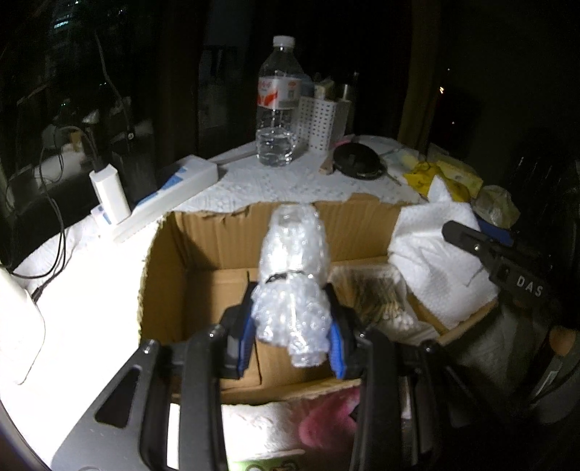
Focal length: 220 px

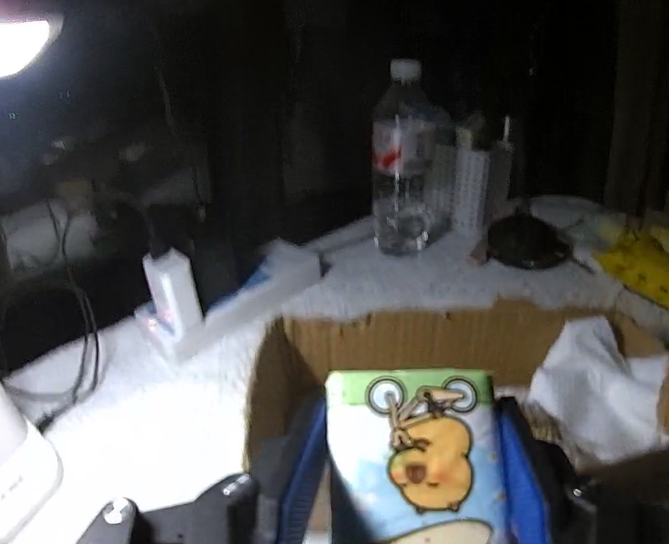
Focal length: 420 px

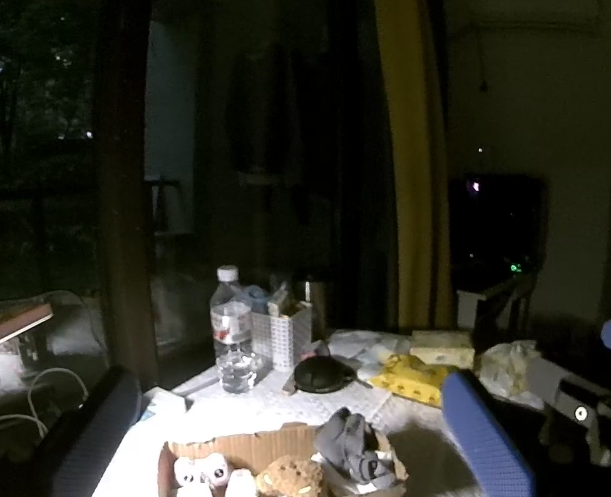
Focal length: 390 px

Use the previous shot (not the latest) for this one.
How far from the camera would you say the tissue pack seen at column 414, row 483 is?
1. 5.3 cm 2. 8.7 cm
2
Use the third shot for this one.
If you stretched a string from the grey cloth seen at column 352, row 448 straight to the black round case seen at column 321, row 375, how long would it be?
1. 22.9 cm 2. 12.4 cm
1
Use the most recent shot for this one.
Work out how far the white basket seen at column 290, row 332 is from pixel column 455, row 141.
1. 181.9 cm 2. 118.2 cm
1
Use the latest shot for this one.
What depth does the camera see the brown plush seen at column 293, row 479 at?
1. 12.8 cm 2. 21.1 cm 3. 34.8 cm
3
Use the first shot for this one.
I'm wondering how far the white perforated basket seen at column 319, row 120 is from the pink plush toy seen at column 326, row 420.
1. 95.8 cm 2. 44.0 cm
2
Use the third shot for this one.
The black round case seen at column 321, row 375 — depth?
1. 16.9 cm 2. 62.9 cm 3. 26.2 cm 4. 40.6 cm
2
